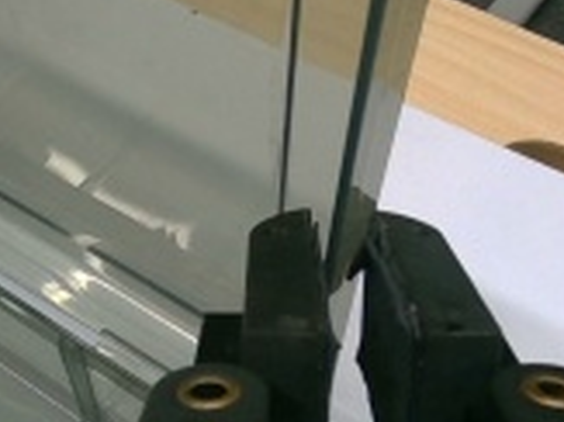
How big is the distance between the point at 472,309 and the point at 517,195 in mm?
175

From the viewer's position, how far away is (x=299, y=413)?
7.4 cm

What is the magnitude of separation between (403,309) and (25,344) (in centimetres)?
14.2

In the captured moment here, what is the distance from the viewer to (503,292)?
220mm

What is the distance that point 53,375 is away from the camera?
0.19 m

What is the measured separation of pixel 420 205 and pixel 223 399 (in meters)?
0.18

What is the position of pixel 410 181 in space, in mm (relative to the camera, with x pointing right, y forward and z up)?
(41, 245, 9)

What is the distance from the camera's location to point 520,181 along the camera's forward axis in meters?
0.25

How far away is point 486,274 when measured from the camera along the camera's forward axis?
0.733ft

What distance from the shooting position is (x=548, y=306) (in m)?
0.22

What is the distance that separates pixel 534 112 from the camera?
0.997 ft

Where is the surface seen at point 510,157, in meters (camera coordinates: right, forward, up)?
(0.076, 0.252, 0.018)

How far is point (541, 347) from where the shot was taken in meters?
0.21

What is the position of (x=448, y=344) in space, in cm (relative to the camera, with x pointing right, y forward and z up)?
(1.6, 7.3, -1.3)

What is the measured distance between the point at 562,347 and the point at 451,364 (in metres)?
0.15

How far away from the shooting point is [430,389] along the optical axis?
74 millimetres
